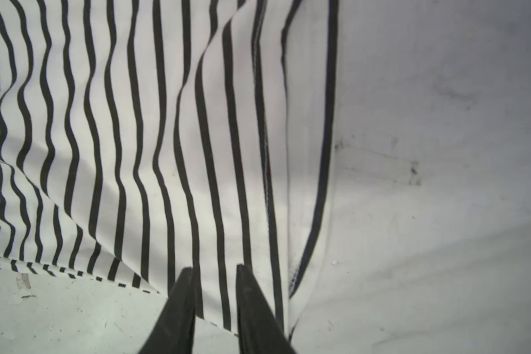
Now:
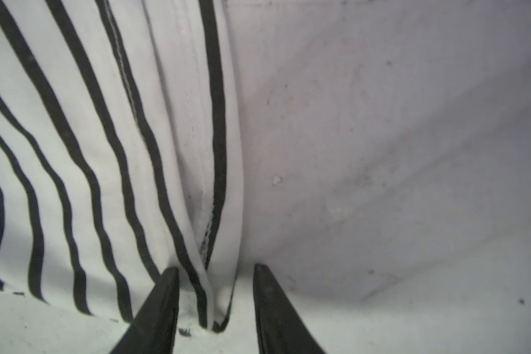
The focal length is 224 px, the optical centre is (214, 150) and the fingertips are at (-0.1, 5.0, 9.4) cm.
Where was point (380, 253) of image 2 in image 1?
[389, 319]
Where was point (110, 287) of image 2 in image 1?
[217, 302]
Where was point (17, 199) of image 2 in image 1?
[159, 228]
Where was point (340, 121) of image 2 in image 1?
[380, 239]
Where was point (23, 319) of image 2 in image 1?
[122, 310]
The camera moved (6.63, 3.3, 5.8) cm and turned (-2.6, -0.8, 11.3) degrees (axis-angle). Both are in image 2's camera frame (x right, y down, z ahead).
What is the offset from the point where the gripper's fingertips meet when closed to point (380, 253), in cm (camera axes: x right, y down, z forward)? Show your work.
Same point in image 1: (389, 319)
Lens distortion: small
Corrected for the turn = (389, 319) rotated by (2.6, 0.8, -11.3) degrees = (417, 269)
Parallax in x = 417 - 380 = 37 px
Pixels from centre = 417 - 214 = 203 px
Depth = (focal length × move right - pixels from centre × move ahead) / parallax = (224 × 6.63 - 203 × 5.8) / 37 = (1485.12 - 1177.4) / 37 = 307.72 / 37 = 8.3 cm
Right of the camera ≈ 6.1 cm
Down from the camera ≈ 3.6 cm
Offset = (right, down, depth) - fingertips = (6.1, 3.6, 8.3) - (-0.1, 5.0, 9.4) = (6.2, -1.4, -1.1) cm
Between the fingers? no
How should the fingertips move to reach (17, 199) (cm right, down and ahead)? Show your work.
Same point in image 1: (159, 228)
Lens distortion: small
Corrected for the turn = (159, 228) rotated by (2.6, 0.8, -11.3) degrees = (178, 225)
Parallax in x = 178 - 17 = 161 px
Pixels from centre = 178 - 214 = -36 px
Depth = (focal length × move right - pixels from centre × move ahead) / parallax = (224 × 6.63 - (-36) × 5.8) / 161 = (1485.12 - (-208.8)) / 161 = 1693.92 / 161 = 10.5 cm
Right of the camera = (x - centre x) × depth / focal length = (17 - 214) × 10.5 / 224 = -9.2 cm
Down from the camera = (y - centre y) × depth / focal length = (199 - 150) × 10.5 / 224 = 2.3 cm
Offset = (right, down, depth) - fingertips = (-9.2, 2.3, 10.5) - (-0.1, 5.0, 9.4) = (-9.1, -2.7, 1.1) cm
Between the fingers? no
